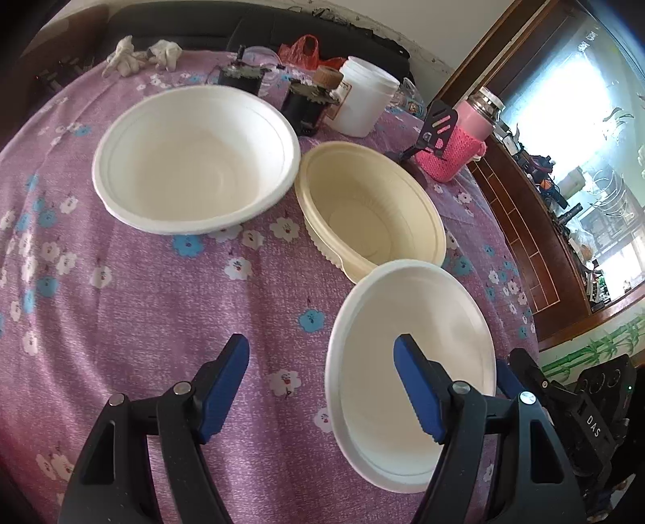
> Which is further into the scene, the spot at pixel (x=528, y=264) or the worktop near (x=161, y=314)? Write 'none' for anything that's not in the picture.
The farther one is the spot at pixel (x=528, y=264).
> Please report the distance between the lens and the cream bowl near (x=371, y=214). Write 'none' for anything that's not in the picture.
The depth is 24.5 cm.
> camera to the spot at pixel (x=399, y=221) longer than camera to the spot at pixel (x=272, y=263)? Reply YES or NO.
YES
> Where in the image can you see a pink bottle? Write 'none' for anything that's not in the picture.
(x=459, y=137)
> What's the distance from my viewpoint to the large white bowl near (x=198, y=161)? Write 'none' for anything that's not in the picture.
About 18.1 cm from the camera.
> please estimate depth for the spot at pixel (x=196, y=274)
Around 15.2 cm.
